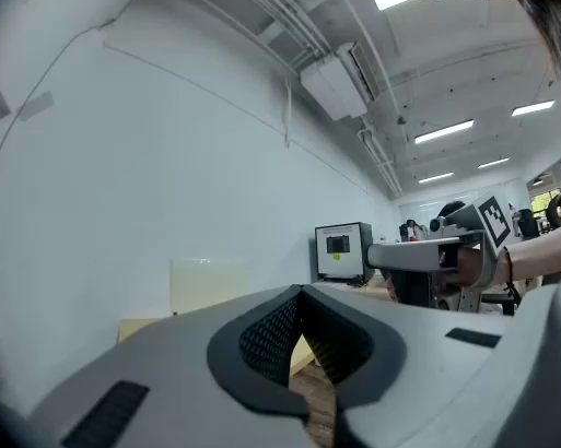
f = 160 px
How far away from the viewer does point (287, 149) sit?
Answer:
146.0 cm.
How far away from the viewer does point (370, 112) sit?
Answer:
Roughly 262.5 cm from the viewpoint.
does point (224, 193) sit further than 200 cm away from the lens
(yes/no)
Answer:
No.
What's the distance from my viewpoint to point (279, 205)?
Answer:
The depth is 131.6 cm.
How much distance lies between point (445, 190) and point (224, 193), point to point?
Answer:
My estimate is 690.8 cm.
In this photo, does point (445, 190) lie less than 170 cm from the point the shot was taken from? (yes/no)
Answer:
No.
